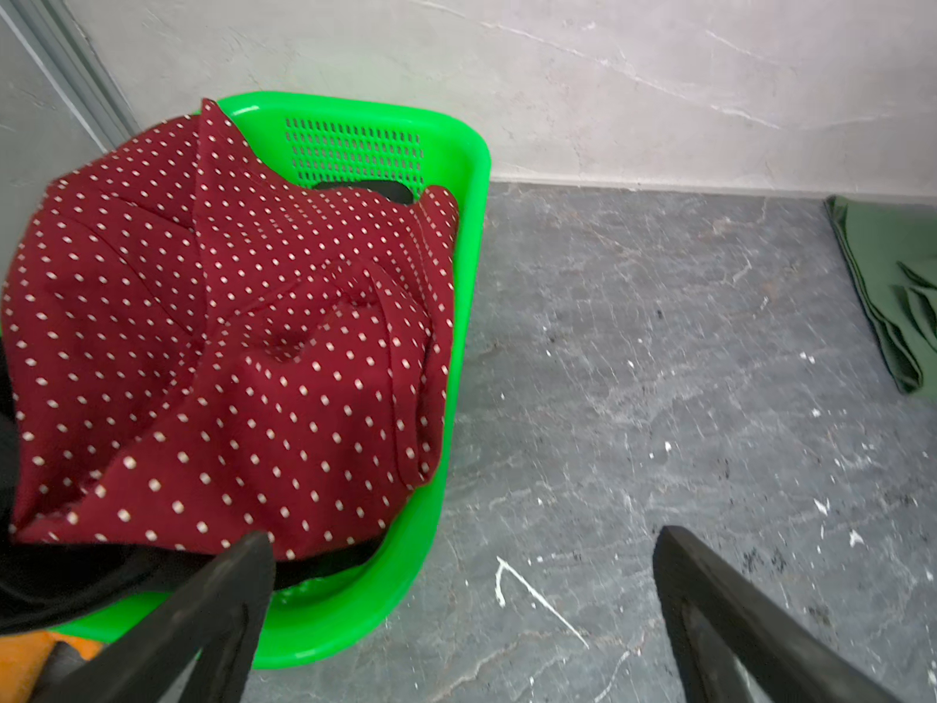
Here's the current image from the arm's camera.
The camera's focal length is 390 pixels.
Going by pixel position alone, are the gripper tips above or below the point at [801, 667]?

In the picture, the gripper tips are above the point at [801, 667].

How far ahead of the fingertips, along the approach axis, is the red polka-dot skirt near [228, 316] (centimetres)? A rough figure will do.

Looks like 20cm.

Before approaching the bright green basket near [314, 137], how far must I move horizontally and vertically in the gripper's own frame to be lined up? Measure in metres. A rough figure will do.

It's 0.14m to the left and 0.08m up in the gripper's frame.

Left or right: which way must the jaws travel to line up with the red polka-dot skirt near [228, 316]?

Left, that's it.

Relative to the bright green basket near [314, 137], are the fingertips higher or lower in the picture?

The fingertips are lower in the picture.

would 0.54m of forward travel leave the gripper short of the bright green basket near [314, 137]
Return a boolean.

false

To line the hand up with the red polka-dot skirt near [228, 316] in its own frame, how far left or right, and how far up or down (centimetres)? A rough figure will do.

The sideways and vertical offset from the gripper's axis to the red polka-dot skirt near [228, 316] is 17cm to the left and 3cm down.

